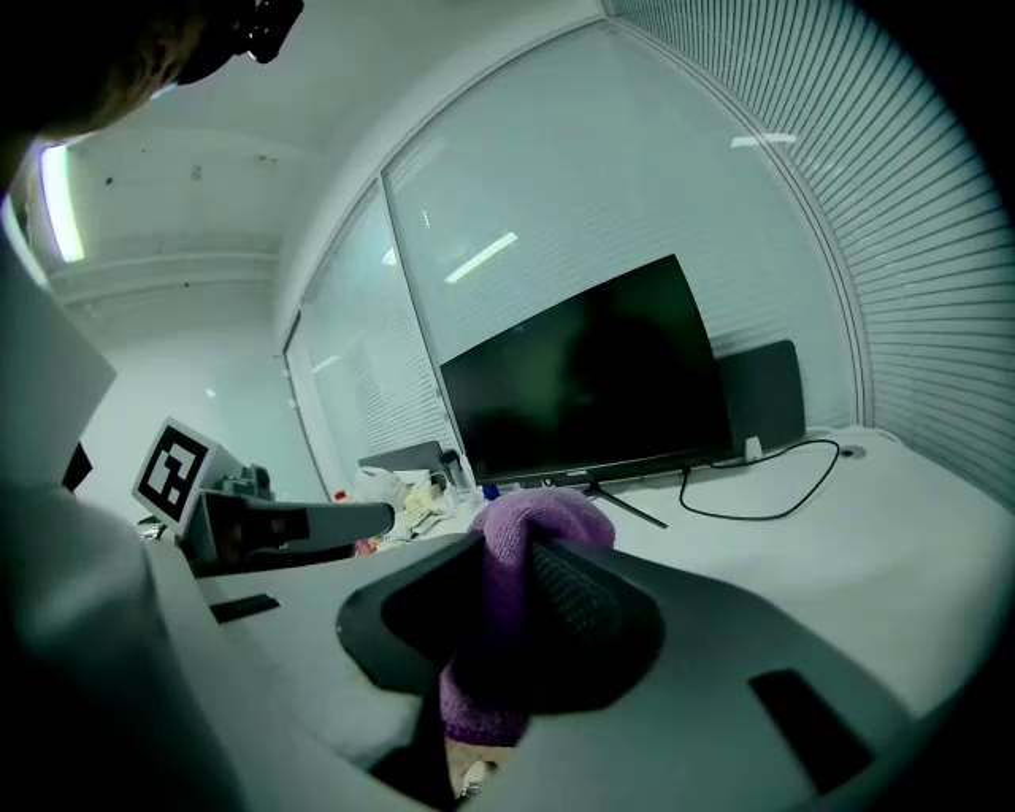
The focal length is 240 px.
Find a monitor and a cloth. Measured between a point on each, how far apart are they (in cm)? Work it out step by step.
Monitor: at (584, 381), depth ~ 46.7 cm
Cloth: at (511, 600), depth ~ 9.3 cm
Offset across the image ~ 20.9 cm
Depth offset = 46.7 - 9.3 = 37.4 cm
Total distance = sqrt(offset across the image**2 + depth offset**2) = sqrt(20.9**2 + 37.4**2) = 42.8 cm
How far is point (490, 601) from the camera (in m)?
0.092
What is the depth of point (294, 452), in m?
1.877
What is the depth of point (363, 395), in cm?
119.5
